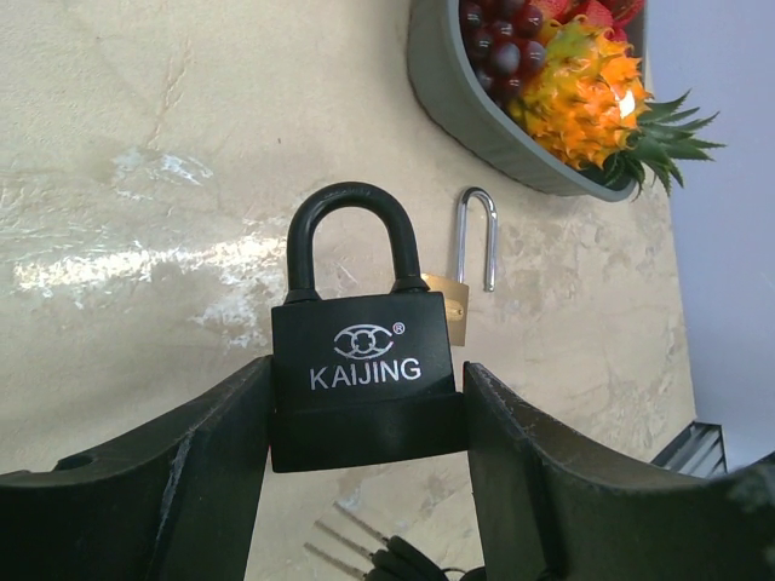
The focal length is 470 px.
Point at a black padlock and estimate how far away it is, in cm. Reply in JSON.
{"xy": [361, 363], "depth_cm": 13.4}
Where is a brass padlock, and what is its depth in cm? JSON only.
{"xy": [453, 289], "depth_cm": 33.3}
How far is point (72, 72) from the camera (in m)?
0.208
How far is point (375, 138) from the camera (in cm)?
31.5
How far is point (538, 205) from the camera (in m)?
0.431
